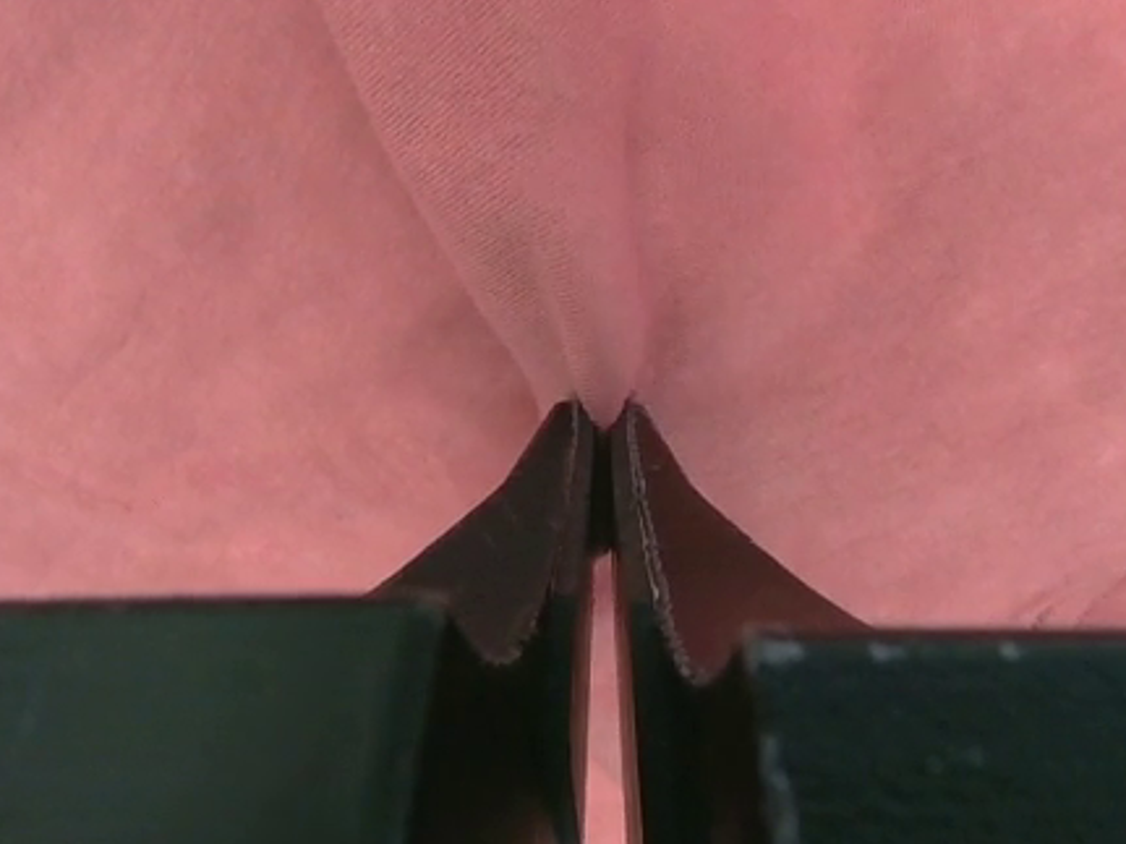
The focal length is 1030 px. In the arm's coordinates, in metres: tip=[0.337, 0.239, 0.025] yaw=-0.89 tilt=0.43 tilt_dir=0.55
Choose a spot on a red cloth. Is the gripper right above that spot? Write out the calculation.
Red cloth: pixel (314, 69)
Where the gripper would land: (598, 390)
Offset right in the picture ≈ -0.038 m
Offset up in the picture ≈ 0.049 m
Picture right, in the arm's axes = (cos(yaw), sin(yaw)) = (cos(-0.89), sin(-0.89)) = (0.629, -0.777)
Picture up, in the arm's axes = (-sin(yaw), cos(yaw)) = (0.777, 0.629)
Move = offset right · picture right + offset up · picture up = -0.038 · (0.629, -0.777) + 0.049 · (0.777, 0.629) = (0.014, 0.060) m
Goal = tip + move = (0.337, 0.239) + (0.014, 0.060) = (0.351, 0.299) m
Length of the move = √(0.014² + 0.060²) = 0.062 m
Lined up (within 0.02 m)? 0.062 ≥ 0.02, so no
